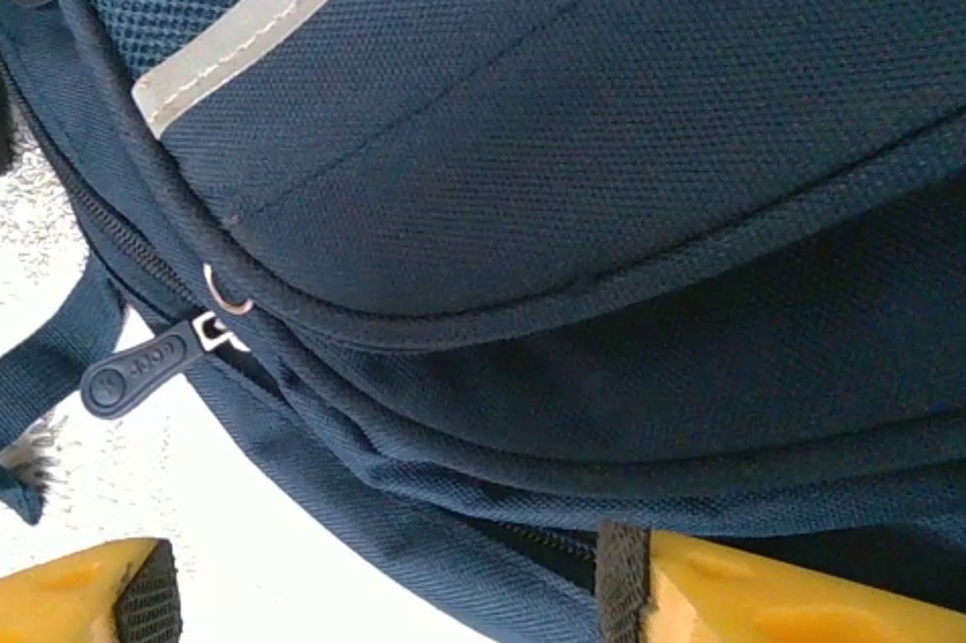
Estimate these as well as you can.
whats the distance gripper tips -> the navy backpack at column 540, row 147
I need it in cm. Tell me briefly.
5.6 centimetres away.
Say whether the arm needs to shift left or right to align with the dark strap at column 35, row 376. Tell me briefly.
For the dark strap at column 35, row 376, it's left.
How far does the hand need to go straight ahead to be even with the dark strap at column 35, row 376, in cm? Tell me briefly.
12.5 centimetres more.
